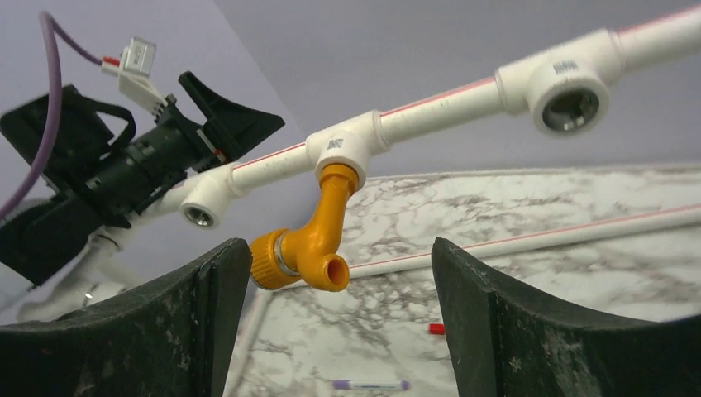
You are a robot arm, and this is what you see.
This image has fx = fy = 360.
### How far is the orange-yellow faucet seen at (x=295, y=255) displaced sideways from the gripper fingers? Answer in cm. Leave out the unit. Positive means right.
-2.9

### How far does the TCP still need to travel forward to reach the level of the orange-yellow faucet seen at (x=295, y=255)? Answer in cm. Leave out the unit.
3.3

